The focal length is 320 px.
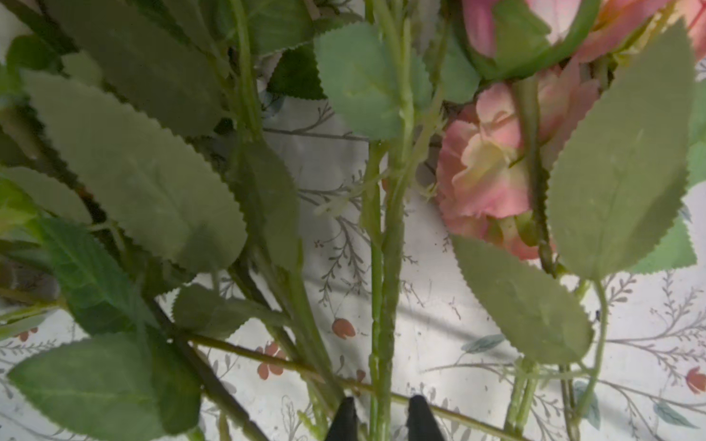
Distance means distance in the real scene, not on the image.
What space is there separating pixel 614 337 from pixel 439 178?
120 mm

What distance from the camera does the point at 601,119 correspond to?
85 millimetres

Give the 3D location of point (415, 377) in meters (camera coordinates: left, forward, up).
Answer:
(-0.032, 0.154, -0.073)

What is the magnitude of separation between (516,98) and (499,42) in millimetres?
21

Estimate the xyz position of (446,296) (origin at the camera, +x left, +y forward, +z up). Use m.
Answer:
(-0.047, 0.155, -0.036)

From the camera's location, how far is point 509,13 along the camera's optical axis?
3.43 inches

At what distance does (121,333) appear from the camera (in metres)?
0.11

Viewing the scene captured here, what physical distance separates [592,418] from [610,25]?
16.0 centimetres

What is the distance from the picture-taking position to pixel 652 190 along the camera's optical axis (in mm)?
86

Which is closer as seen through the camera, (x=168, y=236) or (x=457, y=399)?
(x=168, y=236)

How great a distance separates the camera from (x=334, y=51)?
0.319 feet

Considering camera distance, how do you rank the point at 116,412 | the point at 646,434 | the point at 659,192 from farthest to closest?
the point at 646,434 → the point at 116,412 → the point at 659,192

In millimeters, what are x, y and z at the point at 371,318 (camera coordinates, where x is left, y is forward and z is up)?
(-10, 158, -46)

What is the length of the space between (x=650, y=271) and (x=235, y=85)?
17.5 centimetres

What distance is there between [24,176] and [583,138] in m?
0.17

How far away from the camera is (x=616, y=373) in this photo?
14.4 cm

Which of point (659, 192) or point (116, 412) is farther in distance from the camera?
point (116, 412)

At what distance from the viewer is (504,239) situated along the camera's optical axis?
11.8cm

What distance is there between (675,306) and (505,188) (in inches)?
4.75

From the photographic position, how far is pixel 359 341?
158 millimetres

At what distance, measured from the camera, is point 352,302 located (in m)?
0.16

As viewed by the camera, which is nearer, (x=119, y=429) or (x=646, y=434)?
(x=119, y=429)

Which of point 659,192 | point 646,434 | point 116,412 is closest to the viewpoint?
point 659,192
